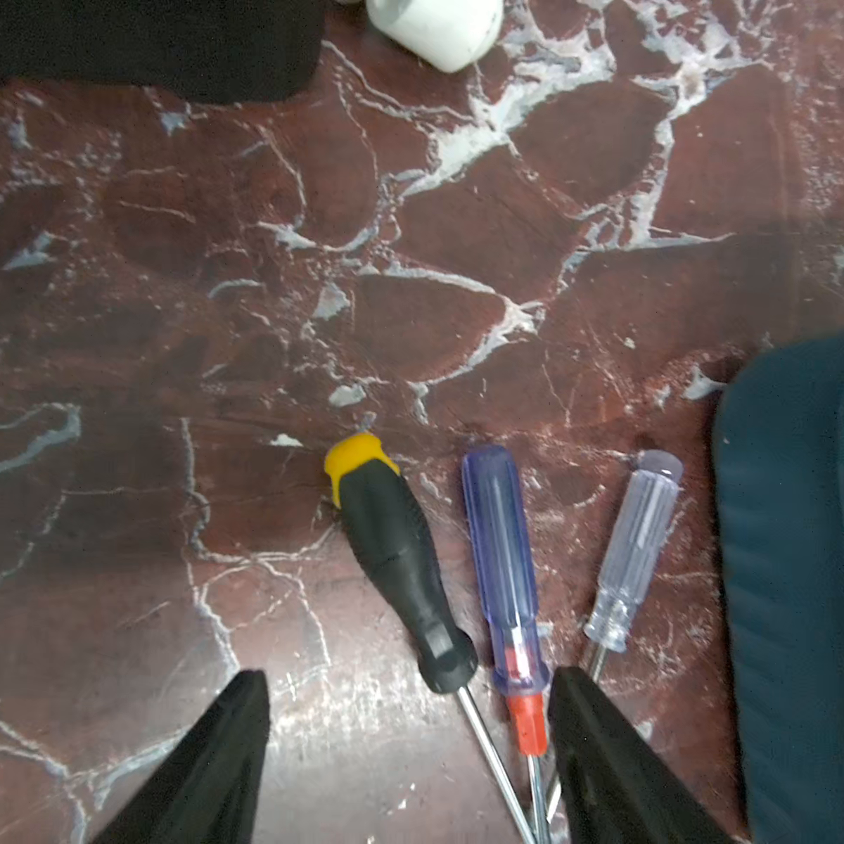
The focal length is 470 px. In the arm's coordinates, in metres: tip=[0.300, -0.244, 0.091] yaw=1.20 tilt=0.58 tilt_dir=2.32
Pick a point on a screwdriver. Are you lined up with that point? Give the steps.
Screwdriver: at (383, 520)
Spot straight below the gripper: (350, 581)
Offset right in the image ~ 0.006 m
Offset up in the image ~ 0.024 m
Image right, in the arm's axes = (cos(yaw), sin(yaw)) = (cos(1.20), sin(1.20)) = (0.362, 0.932)
Image up, in the arm's axes = (-sin(yaw), cos(yaw)) = (-0.932, 0.362)
Move = offset right * image right + offset up * image up = 0.006 * (0.362, 0.932) + 0.024 * (-0.932, 0.362) = (-0.020, 0.014) m
Goal = tip + move = (0.300, -0.244) + (-0.020, 0.014) = (0.280, -0.230) m
Distance to move = sqrt((-0.020)**2 + 0.014**2) = 0.024 m
Lined up (within 0.02 m)? 0.024 >= 0.02, so no
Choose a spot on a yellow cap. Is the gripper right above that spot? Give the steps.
Yellow cap: at (360, 449)
Spot straight below the gripper: (350, 581)
Offset right in the image ~ -0.001 m
Offset up in the image ~ 0.044 m
Image right, in the arm's axes = (cos(yaw), sin(yaw)) = (cos(1.20), sin(1.20)) = (0.362, 0.932)
Image up, in the arm's axes = (-sin(yaw), cos(yaw)) = (-0.932, 0.362)
Move = offset right * image right + offset up * image up = -0.001 * (0.362, 0.932) + 0.044 * (-0.932, 0.362) = (-0.041, 0.015) m
Goal = tip + move = (0.300, -0.244) + (-0.041, 0.015) = (0.259, -0.229) m
Distance to move = sqrt((-0.041)**2 + 0.015**2) = 0.044 m
Lined up (within 0.02 m)? 0.044 >= 0.02, so no
